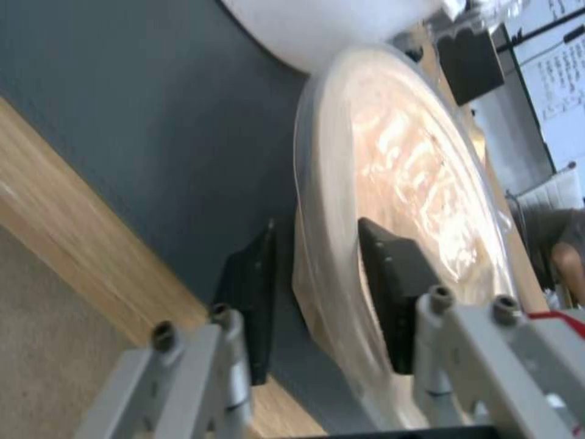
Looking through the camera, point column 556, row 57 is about 1948 mm away.
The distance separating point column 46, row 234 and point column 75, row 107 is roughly 35 mm.
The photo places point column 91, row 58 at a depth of 109 mm.
